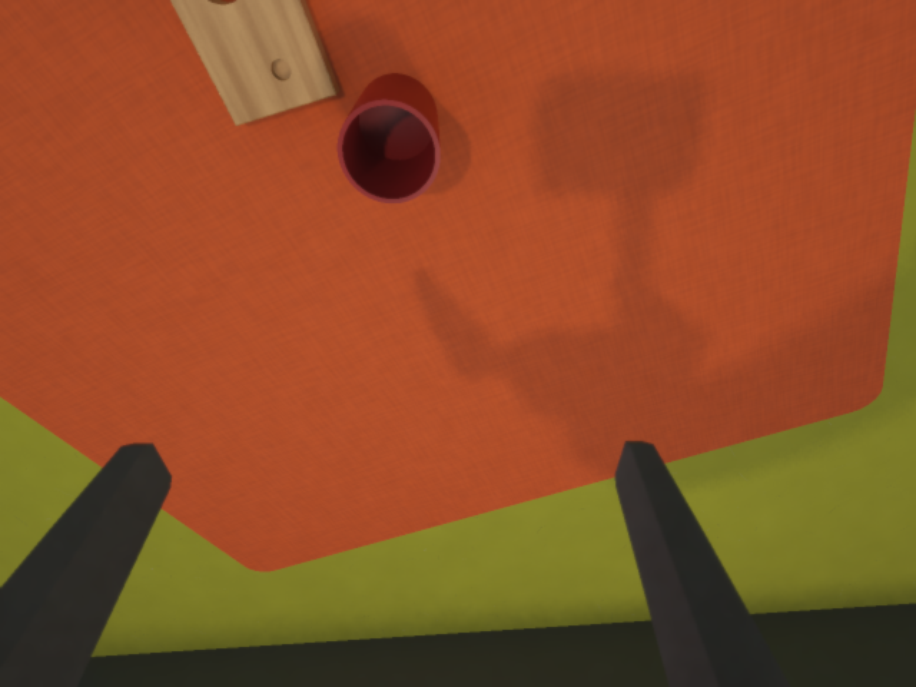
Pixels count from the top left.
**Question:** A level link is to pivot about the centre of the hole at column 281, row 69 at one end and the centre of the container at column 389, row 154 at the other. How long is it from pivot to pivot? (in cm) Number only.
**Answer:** 5

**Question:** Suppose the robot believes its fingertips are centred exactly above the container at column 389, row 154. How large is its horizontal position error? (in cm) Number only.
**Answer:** 2

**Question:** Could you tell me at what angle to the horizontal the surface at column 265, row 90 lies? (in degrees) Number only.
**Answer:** 0

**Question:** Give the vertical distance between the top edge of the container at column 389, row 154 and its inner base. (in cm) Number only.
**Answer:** 4

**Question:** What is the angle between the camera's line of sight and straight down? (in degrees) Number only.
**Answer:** 39

